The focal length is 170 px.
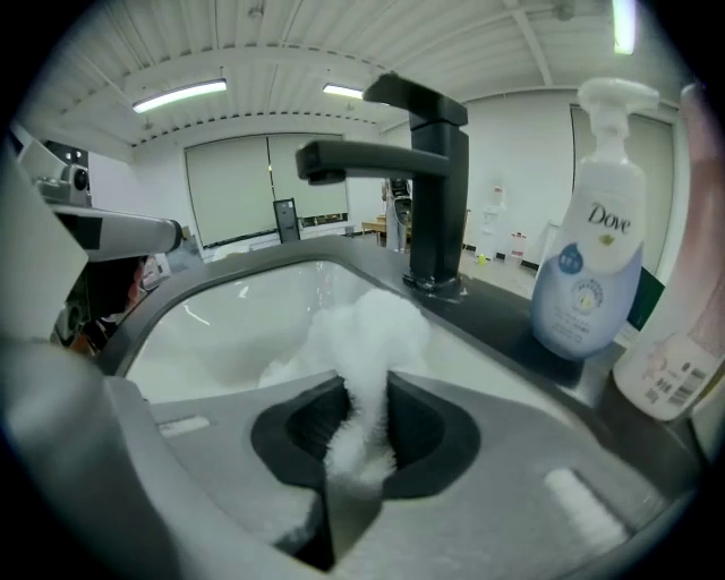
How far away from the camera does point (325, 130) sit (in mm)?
3122

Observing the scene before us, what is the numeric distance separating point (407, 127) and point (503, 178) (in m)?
2.50

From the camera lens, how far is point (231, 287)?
245mm

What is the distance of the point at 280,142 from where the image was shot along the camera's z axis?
288.9cm

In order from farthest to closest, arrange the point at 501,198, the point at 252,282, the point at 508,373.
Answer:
the point at 501,198 → the point at 252,282 → the point at 508,373

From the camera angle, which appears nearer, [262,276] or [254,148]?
[262,276]

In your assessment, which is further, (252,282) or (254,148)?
(254,148)

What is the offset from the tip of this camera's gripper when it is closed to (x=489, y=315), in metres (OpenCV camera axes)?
(0.117, -0.025, 0.026)

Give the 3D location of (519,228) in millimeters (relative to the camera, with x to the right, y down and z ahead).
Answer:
(2395, -870, 2097)

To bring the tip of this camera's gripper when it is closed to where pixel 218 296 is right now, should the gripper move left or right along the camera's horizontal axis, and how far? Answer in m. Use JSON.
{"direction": "left", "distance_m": 0.237}

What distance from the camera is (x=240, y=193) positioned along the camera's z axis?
2912 mm

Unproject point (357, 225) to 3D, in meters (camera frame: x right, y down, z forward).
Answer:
(-0.249, -1.573, 4.529)

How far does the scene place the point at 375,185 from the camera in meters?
4.30

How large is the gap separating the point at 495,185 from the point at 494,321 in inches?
129.65

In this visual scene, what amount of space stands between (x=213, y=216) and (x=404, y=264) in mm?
4350

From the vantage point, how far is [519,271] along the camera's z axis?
204.5 cm

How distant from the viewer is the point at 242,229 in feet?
10.58

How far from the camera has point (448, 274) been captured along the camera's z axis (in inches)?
6.71

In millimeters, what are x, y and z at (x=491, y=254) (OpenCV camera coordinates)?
(2032, -481, 2429)

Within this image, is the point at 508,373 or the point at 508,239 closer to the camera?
the point at 508,373

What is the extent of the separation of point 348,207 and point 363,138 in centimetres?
186.1

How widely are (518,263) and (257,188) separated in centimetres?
510.4

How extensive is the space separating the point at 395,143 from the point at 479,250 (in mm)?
3261

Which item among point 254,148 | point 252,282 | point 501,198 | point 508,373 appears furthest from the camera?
point 254,148

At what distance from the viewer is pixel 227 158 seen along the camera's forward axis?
245.6 centimetres

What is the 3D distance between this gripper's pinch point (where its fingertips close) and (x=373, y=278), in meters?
0.12
